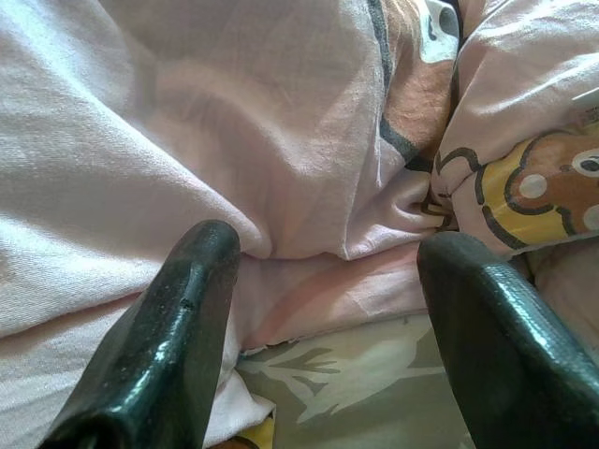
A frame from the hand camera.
### Looking at this photo, is the spot at pixel 234,389 farther from the camera than the spot at pixel 132,86? Answer yes or no.
Yes.

### Find the depth of the spot at pixel 364,171. Measure in cm. No need to be exact.
It's roughly 17 cm from the lens.

### What is the distance between the camera and the spot at pixel 382,374 (cm)? No need to be exact.
Approximately 18 cm.

### which is nearer, the spot at pixel 415,391 or the spot at pixel 108,193
That's the spot at pixel 108,193.

### How far back from the lens is the spot at pixel 561,94 (cm)? No need to be exact.
It's roughly 14 cm from the lens.

### Using depth, how far is the spot at pixel 234,389 from the spot at pixel 561,94 (cm)? No need to be exact.
Looks like 17 cm.

### How far apart, point to point, are the spot at pixel 132,86 and the spot at pixel 108,193 (cm)? No need to be exact.
Just about 4 cm.

